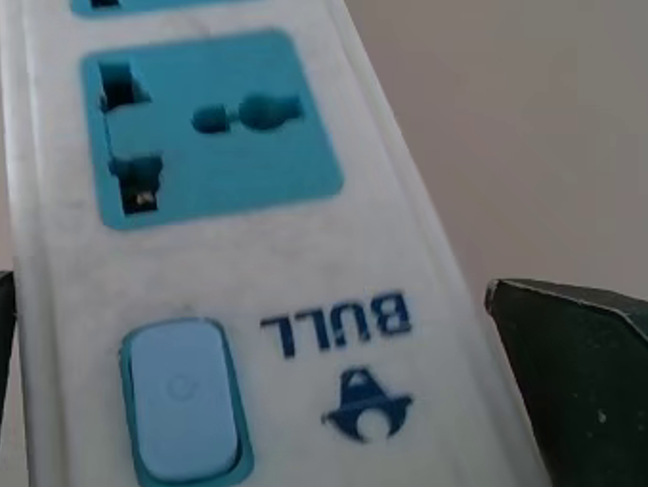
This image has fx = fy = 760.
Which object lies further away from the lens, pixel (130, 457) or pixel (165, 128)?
pixel (165, 128)

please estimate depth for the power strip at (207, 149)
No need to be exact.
103 millimetres

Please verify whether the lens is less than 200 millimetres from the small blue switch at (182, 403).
yep

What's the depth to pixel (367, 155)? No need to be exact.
106 millimetres

